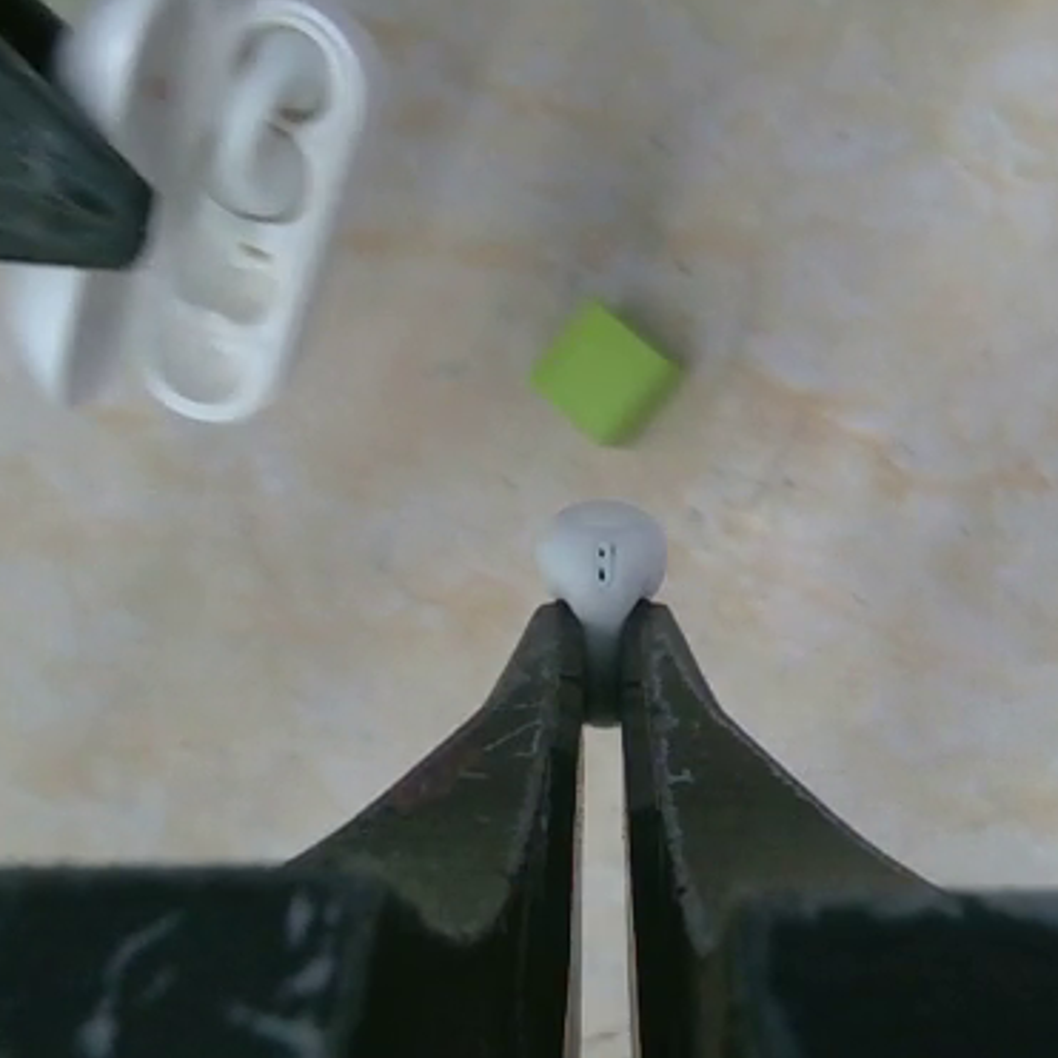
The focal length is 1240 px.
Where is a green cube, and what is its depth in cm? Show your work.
Position in the image: (605, 377)
Edge pixels: (557, 340), (650, 415)
Size in pixels = √((650 − 557)² + (415 − 340)²) = 119 px
Physical size ≈ 2.8 cm
Depth = focal length × physical size / size in pixels = 1240 × 2.8 / 119 = 29.2 cm
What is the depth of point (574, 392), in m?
0.285
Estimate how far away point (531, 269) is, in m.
0.315
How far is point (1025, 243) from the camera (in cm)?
28.8
